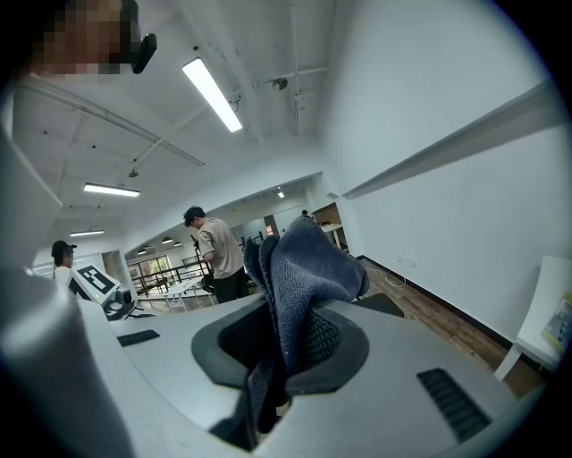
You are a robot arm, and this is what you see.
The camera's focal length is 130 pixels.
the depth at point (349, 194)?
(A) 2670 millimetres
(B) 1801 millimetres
(A)
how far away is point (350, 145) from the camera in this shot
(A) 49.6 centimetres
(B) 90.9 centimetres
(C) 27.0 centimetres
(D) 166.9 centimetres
(D)
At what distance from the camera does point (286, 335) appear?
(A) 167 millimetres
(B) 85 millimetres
(B)
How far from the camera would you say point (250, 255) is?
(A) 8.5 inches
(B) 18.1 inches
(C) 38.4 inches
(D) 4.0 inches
(D)
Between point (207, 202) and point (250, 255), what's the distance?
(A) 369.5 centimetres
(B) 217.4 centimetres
(A)
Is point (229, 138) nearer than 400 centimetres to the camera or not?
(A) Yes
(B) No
(A)
